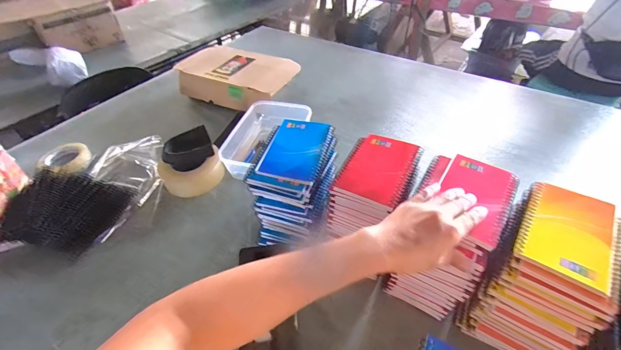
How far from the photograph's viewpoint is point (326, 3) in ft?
7.65

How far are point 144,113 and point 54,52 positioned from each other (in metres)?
0.76

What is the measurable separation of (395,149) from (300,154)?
0.14m

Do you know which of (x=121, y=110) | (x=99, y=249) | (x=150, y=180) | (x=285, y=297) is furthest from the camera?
(x=121, y=110)

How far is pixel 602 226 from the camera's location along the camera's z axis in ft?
1.11

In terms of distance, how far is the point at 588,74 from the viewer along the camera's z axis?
4.426ft

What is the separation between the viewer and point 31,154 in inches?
35.44

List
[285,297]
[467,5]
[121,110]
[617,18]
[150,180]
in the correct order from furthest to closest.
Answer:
[467,5], [617,18], [121,110], [150,180], [285,297]

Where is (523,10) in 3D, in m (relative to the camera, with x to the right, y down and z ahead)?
(1.098, -0.849, 1.591)

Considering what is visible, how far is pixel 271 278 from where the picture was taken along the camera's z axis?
280mm

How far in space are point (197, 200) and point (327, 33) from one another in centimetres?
205.9

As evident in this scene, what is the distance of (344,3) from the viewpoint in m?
2.23

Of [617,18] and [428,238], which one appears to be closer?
[428,238]

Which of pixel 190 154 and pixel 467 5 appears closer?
pixel 190 154

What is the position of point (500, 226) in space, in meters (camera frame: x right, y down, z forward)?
(0.219, 0.060, 0.355)

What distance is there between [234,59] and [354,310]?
834 millimetres

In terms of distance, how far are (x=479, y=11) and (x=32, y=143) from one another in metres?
2.10

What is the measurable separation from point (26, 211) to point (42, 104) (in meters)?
1.00

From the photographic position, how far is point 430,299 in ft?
1.47

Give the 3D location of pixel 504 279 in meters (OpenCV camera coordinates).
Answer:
(0.211, 0.114, 0.335)

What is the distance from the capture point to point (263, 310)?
0.897 feet

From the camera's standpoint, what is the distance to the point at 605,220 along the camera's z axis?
1.128 feet

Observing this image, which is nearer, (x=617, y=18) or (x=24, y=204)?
(x=24, y=204)
